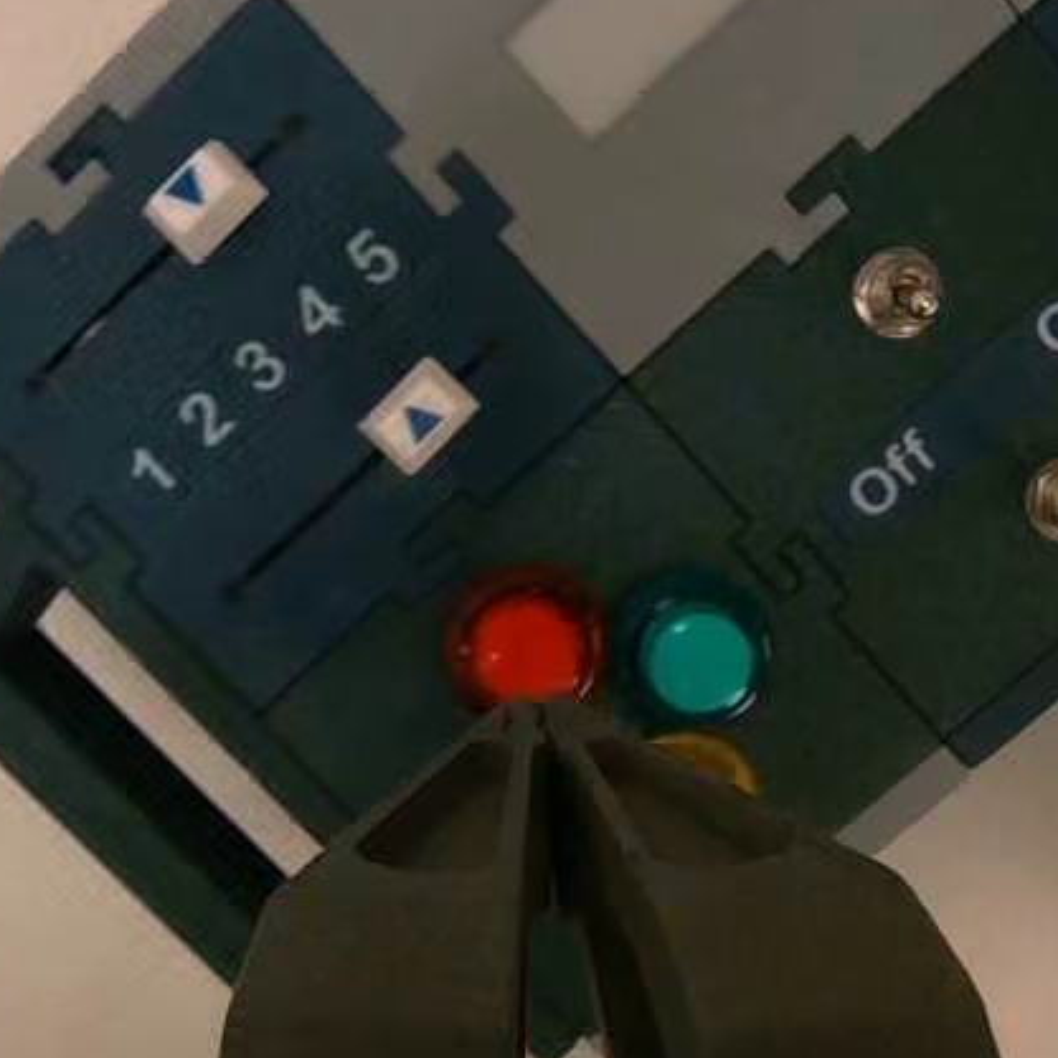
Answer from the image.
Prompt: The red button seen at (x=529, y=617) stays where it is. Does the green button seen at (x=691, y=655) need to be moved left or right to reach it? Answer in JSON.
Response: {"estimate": "left"}

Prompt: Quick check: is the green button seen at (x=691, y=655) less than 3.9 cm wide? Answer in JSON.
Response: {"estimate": true}

